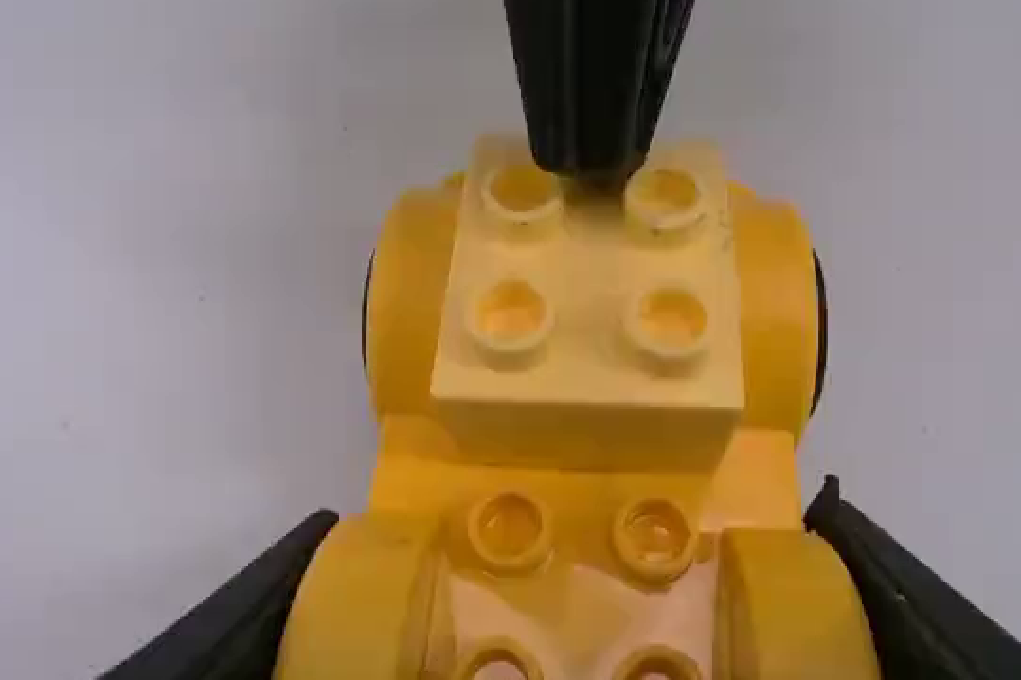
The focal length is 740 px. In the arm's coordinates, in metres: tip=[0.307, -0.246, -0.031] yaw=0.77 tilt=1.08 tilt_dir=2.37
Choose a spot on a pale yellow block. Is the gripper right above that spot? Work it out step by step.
Pale yellow block: at (590, 366)
Going straight down, the gripper lands at: (578, 546)
Offset right in the image ≈ 0.003 m
Offset up in the image ≈ 0.009 m
Image right, in the arm's axes = (cos(yaw), sin(yaw)) = (cos(0.77), sin(0.77)) = (0.718, 0.696)
Image up, in the arm's axes = (-sin(yaw), cos(yaw)) = (-0.696, 0.718)
Move = offset right × image right + offset up × image up = 0.003 × (0.718, 0.696) + 0.009 × (-0.696, 0.718) = (-0.004, 0.009) m
Target = tip + move = (0.307, -0.246) + (-0.004, 0.009) = (0.303, -0.237) m
Distance to move = √((-0.004)² + 0.009²) = 0.010 m
Lined up (within 0.02 m)? 0.010 < 0.02, so yes
